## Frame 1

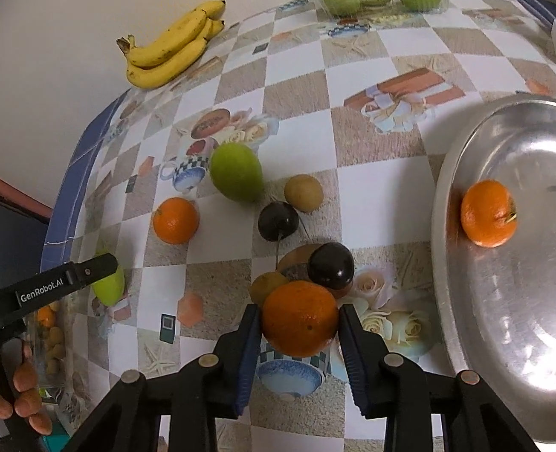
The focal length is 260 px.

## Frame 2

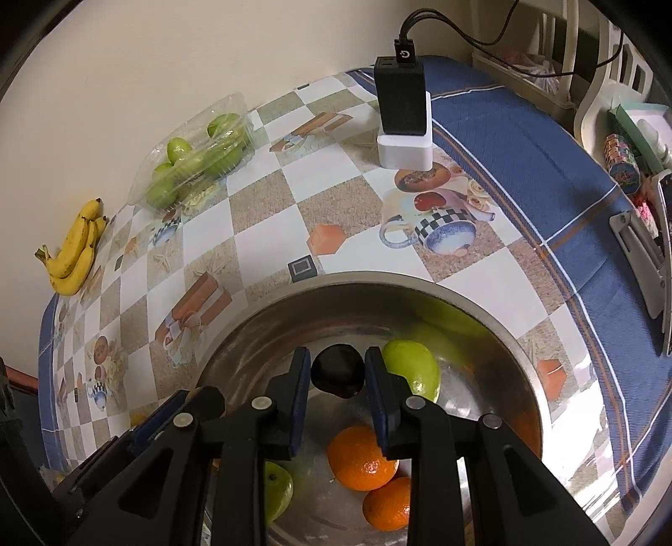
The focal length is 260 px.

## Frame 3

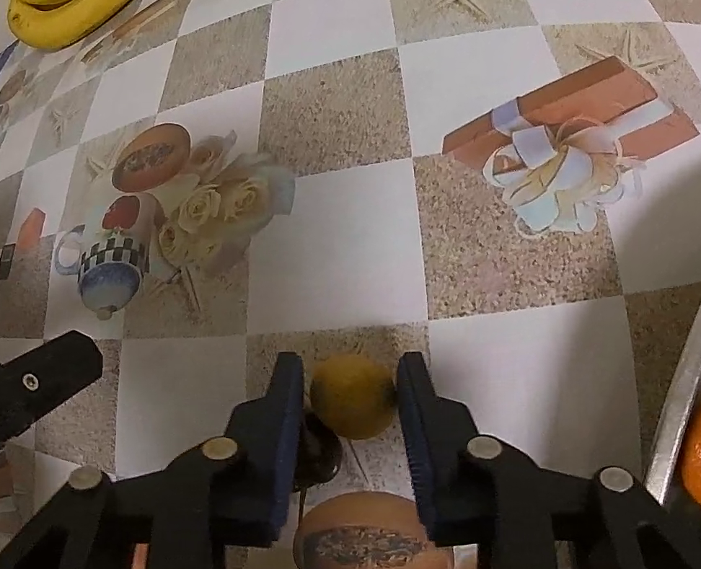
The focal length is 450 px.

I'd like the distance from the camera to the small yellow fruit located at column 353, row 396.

approx. 0.119 meters

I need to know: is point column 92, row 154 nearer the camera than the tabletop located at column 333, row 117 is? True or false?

false

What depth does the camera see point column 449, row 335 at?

approx. 0.137 meters

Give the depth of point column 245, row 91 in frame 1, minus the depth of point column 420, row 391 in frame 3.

0.157 meters

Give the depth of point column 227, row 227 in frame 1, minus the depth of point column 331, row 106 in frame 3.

0.029 meters

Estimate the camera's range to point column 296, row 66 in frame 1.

approx. 0.241 meters

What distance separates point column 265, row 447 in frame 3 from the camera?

approx. 0.084 meters

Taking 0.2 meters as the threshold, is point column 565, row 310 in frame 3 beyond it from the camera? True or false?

false

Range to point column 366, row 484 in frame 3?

approx. 0.131 meters

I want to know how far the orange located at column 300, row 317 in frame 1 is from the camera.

approx. 0.104 meters

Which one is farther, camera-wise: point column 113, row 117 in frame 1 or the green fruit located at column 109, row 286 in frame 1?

point column 113, row 117 in frame 1

